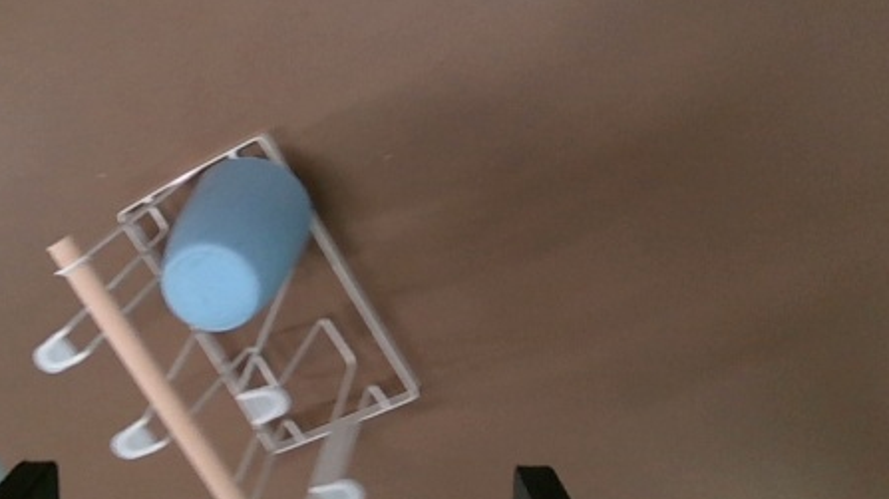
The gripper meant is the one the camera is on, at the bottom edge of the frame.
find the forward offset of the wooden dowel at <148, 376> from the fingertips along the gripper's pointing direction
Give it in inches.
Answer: 8.7in
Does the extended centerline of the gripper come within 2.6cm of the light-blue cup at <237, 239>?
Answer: nope
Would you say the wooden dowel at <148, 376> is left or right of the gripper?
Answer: left
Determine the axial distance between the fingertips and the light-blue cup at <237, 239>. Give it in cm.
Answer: 25.0cm
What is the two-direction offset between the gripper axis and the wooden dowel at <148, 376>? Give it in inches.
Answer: left by 3.4in; down by 2.1in
